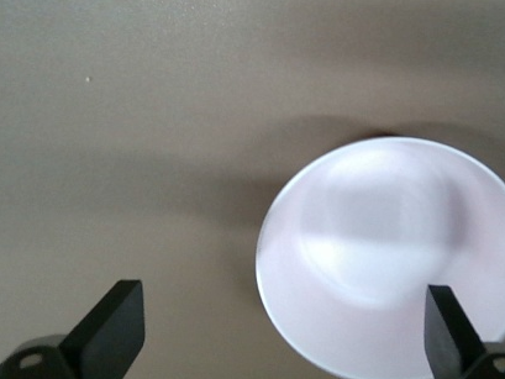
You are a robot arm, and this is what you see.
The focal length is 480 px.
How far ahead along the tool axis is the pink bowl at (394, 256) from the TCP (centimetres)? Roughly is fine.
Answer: around 8 centimetres
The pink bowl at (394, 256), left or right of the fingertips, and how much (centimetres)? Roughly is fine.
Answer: right by 5 centimetres
